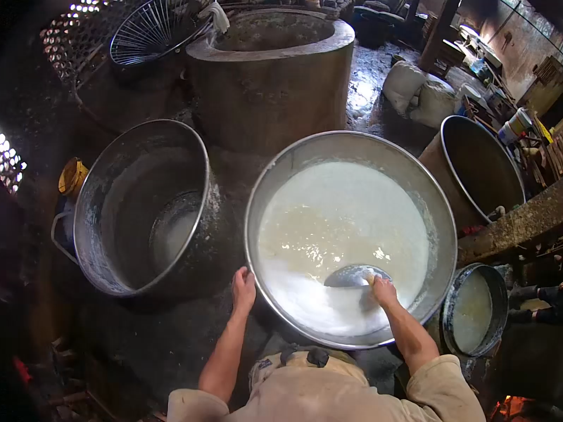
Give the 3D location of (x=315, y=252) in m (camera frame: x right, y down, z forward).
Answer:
(0.129, 0.162, 0.822)

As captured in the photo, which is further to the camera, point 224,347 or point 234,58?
point 234,58

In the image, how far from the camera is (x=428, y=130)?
6.717 ft

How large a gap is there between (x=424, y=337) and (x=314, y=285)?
18.90 inches

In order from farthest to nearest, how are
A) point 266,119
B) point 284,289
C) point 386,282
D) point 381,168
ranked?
point 266,119
point 381,168
point 284,289
point 386,282

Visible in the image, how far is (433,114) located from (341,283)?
1902mm

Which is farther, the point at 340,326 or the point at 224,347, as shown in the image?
the point at 340,326

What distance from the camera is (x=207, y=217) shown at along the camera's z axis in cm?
76.1

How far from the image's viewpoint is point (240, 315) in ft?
1.469

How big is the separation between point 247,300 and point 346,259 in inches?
19.11

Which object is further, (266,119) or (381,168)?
(266,119)

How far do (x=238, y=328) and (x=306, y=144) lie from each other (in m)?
0.675

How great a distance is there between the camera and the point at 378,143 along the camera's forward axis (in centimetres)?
80.1

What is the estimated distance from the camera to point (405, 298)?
0.708 meters

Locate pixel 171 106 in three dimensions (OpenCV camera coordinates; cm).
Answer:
(-113.6, -103.6, 180.1)

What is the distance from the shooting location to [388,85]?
6.231ft

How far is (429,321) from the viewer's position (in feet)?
2.007

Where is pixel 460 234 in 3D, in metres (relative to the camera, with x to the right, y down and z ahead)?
(0.864, 0.116, 0.790)

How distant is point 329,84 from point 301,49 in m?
0.383

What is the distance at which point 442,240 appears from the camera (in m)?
0.681

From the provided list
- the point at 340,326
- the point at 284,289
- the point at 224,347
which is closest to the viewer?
the point at 224,347

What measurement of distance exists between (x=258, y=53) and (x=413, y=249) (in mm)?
1181

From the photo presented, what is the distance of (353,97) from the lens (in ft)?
6.414
